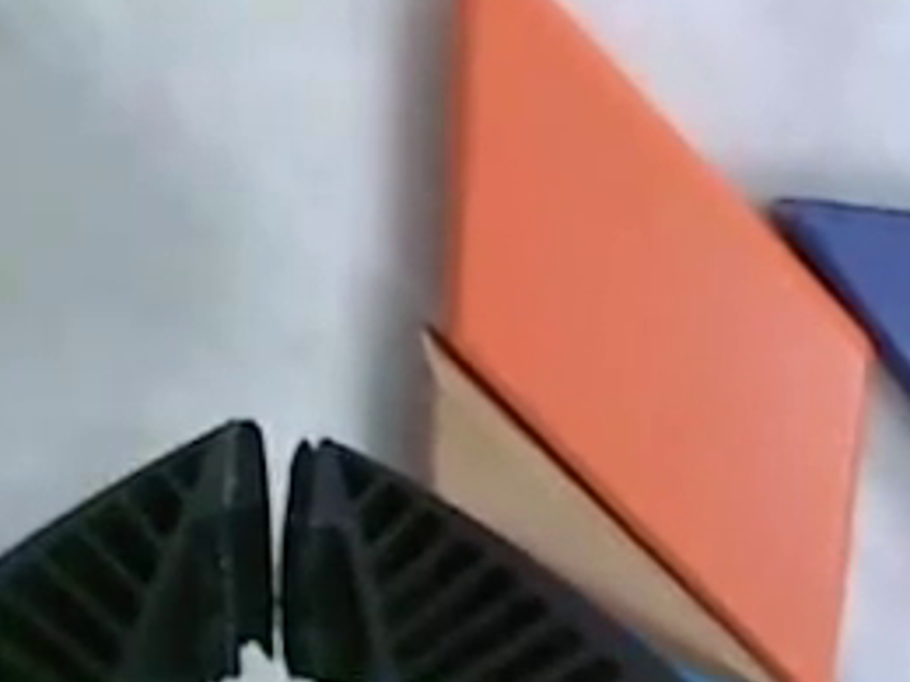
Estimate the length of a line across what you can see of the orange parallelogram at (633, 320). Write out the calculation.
Real size: about 2.6 cm
Endpoints: (522, 425), (754, 207)
Size in pixels = sqrt((754 - 522)^2 + (425 - 207)^2) = 318 px
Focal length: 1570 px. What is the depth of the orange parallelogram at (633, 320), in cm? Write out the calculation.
Depth = focal length * real size / size in pixels = 1570 * 2.6 / 318 = 12.8 cm
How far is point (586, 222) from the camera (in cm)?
12.6
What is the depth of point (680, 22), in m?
0.129
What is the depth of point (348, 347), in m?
0.138
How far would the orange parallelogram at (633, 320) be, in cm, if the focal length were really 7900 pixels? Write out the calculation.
Depth = focal length * real size / size in pixels = 7900 * 2.6 / 318 = 64.6 cm
